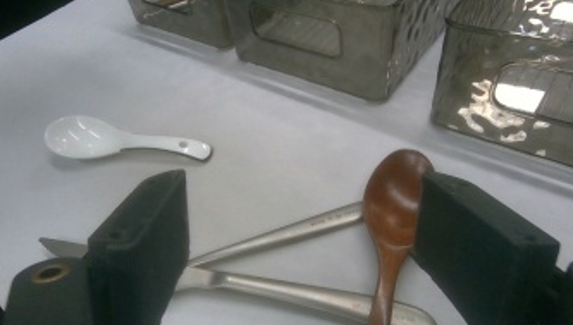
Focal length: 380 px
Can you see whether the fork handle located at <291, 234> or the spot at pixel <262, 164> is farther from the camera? the spot at pixel <262, 164>
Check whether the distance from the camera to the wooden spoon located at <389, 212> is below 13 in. yes
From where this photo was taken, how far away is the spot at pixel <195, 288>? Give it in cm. 20.5 cm
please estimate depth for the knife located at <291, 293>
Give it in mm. 192 mm
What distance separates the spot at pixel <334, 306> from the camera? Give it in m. 0.186 m
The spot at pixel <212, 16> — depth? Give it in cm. 34.2 cm
